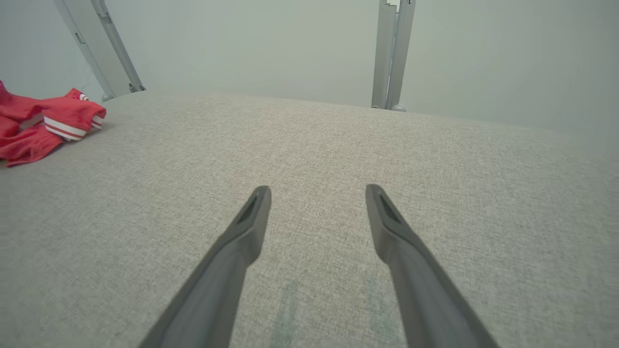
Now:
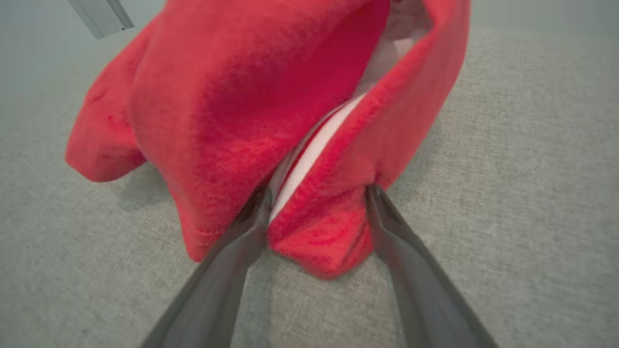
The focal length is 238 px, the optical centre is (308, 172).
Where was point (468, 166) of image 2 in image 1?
hidden
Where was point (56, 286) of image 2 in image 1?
[92, 302]
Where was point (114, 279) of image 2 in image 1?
[142, 295]
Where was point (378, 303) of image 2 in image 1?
[328, 307]
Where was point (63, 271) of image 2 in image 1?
[98, 291]
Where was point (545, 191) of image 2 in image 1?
[440, 237]
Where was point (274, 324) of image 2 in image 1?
[260, 322]
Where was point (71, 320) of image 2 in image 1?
[105, 326]
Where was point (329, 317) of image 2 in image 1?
[296, 317]
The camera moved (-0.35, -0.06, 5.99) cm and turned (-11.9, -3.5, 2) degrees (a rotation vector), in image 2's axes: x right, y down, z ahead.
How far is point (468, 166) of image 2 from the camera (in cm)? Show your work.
Match in image 1: hidden, so can't triangulate
Depth by eye: about 11.3 cm
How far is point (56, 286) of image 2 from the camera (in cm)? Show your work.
Match in image 1: (92, 302)
Lens distortion: too large to triangulate
Depth by eye: about 11.2 cm
